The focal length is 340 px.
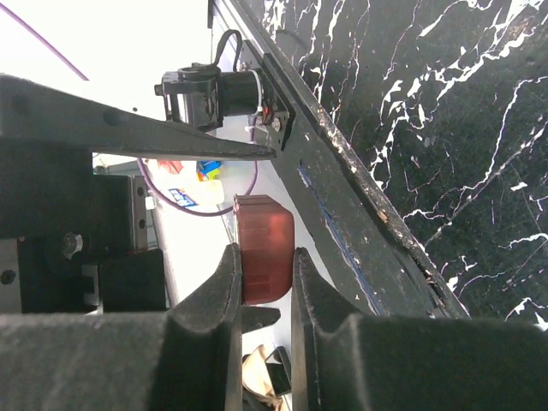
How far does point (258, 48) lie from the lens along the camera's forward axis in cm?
50.1

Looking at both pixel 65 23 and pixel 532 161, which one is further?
pixel 65 23

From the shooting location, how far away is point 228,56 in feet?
2.086

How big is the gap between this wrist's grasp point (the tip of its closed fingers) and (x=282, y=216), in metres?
0.023

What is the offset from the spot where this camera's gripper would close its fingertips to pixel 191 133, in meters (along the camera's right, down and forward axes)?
(-0.039, -0.056, 0.013)

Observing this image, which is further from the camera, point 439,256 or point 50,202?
point 439,256

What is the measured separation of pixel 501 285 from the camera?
0.206 metres

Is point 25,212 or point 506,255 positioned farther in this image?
point 506,255

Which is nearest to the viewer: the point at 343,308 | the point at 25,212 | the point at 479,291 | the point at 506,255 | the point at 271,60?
the point at 343,308

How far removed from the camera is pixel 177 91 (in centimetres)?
41.4

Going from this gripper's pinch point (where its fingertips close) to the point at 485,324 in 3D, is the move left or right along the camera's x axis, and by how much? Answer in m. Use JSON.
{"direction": "right", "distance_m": 0.023}

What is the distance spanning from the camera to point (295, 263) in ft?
0.401

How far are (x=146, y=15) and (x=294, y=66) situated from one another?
16.43 inches

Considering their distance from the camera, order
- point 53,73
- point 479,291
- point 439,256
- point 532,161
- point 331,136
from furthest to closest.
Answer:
1. point 53,73
2. point 331,136
3. point 439,256
4. point 479,291
5. point 532,161

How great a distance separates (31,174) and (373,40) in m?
0.256

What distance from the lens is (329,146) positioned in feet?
1.236

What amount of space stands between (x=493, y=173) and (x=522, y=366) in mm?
201

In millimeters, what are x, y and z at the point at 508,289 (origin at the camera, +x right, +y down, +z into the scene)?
(143, 49, 202)

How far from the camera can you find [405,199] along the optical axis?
10.64 inches

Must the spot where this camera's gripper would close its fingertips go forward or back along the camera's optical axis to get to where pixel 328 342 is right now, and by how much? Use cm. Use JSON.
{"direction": "back", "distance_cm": 9.0}

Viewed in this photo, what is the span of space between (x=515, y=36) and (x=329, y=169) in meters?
0.223

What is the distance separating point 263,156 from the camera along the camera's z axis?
0.179 metres

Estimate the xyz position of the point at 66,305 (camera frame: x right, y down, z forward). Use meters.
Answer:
(-0.093, 0.043, 0.148)

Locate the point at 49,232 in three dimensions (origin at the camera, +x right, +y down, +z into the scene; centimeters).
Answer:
(-9.3, 1.0, 13.7)

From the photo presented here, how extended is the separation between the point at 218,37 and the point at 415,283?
618 mm

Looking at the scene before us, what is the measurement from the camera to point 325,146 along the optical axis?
1.256 ft

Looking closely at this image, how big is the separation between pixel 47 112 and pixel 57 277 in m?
0.070
